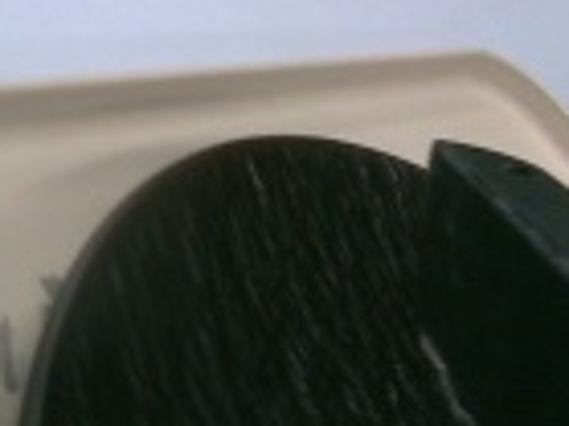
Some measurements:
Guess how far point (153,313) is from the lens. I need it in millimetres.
Point (153,313) sits 150 millimetres from the camera.
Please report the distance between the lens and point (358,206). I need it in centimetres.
From the viewpoint of this photo, point (358,206) is 20.6 centimetres away.
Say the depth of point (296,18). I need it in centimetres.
The depth of point (296,18) is 30.6 centimetres.
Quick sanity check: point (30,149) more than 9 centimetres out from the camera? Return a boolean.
true
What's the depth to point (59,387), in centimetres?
Point (59,387) appears at a camera distance of 12.7 centimetres.
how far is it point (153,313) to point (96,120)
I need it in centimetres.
Measured point to point, point (153,313) and point (96,120) are 6.4 centimetres apart.
